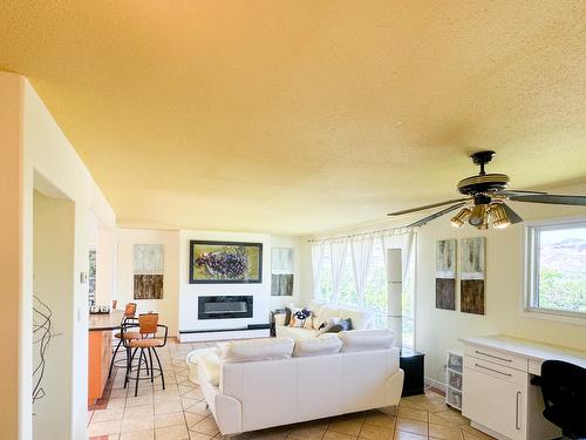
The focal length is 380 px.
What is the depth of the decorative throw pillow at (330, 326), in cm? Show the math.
Endpoints: (318, 331), (340, 322)
Actual size ≈ 38.6 cm
Size in the image = √((340 − 318)² + (331 − 322)²) = 24 px
Depth = focal length × actual size / size in the image = 380 × 38.6 / 24 = 611.2 cm
